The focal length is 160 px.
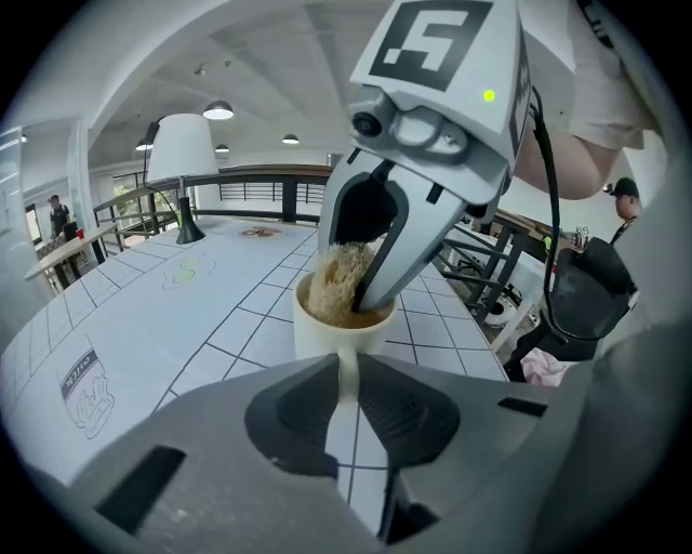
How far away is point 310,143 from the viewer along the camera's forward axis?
4.720m

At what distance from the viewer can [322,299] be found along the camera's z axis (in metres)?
0.113

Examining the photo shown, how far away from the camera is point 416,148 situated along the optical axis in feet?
0.236

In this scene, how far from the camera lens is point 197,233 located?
409mm

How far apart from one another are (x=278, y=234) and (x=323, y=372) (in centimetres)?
51.4

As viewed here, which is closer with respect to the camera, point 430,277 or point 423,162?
point 423,162

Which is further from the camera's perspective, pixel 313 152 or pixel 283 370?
pixel 313 152

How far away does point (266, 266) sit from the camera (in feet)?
1.071

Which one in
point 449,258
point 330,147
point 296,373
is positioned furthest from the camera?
point 330,147

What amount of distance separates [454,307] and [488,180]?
0.290 metres

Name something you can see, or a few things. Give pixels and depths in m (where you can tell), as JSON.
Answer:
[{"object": "dark-based white lamp", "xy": [178, 161]}, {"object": "cup", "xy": [325, 339], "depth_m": 0.109}, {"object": "scrubber", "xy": [337, 282], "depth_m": 0.113}]

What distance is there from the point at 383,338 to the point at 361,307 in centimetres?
3.0

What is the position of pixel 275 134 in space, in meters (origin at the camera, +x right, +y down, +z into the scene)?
(-2.503, -4.939, 4.421)

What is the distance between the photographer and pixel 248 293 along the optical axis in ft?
0.808

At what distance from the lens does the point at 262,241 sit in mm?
441

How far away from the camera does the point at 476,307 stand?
36.19 inches

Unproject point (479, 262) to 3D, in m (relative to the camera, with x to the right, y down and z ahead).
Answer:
(1.085, -0.105, 1.120)

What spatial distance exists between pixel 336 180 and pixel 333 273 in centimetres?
7.5
